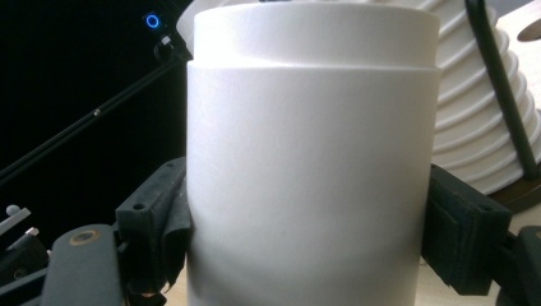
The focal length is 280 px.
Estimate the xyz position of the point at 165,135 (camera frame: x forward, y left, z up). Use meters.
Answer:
(1.399, 0.529, 0.088)

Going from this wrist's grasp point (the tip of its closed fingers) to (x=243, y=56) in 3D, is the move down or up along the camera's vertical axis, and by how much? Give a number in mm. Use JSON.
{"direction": "up", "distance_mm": 26}

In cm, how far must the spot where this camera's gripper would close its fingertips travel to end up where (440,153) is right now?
10.1

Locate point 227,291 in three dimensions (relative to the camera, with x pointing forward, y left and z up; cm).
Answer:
(6.7, 1.0, -3.4)

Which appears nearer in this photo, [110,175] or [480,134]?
[480,134]

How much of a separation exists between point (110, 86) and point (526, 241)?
1478 millimetres

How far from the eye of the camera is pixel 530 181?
154 millimetres

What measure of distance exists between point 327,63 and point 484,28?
4.58 inches

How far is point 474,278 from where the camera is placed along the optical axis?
2.67 inches

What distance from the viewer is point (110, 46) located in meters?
1.28

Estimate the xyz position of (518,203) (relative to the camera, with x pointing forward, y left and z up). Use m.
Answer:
(0.154, -0.139, -0.028)

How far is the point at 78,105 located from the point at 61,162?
0.825ft

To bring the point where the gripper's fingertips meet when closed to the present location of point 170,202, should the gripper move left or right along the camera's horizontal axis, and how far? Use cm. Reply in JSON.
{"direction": "left", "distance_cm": 3.6}

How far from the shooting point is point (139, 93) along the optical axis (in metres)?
1.34

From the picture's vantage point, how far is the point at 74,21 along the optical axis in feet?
3.93

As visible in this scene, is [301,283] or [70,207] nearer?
[301,283]

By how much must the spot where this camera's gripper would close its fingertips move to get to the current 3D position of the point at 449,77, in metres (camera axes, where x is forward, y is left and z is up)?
(0.023, -0.080, 0.044)

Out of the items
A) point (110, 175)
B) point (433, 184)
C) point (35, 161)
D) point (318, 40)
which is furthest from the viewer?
point (110, 175)

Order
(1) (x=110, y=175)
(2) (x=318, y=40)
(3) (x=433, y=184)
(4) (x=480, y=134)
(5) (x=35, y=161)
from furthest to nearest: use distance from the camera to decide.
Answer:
1. (1) (x=110, y=175)
2. (5) (x=35, y=161)
3. (4) (x=480, y=134)
4. (3) (x=433, y=184)
5. (2) (x=318, y=40)

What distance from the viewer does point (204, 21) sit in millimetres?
63

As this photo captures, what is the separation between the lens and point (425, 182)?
0.07 meters

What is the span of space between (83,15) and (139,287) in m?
1.54

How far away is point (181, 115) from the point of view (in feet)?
4.82

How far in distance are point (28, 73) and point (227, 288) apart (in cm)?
142.4

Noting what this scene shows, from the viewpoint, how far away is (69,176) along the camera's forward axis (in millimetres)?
1146

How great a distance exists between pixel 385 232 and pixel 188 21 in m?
0.19
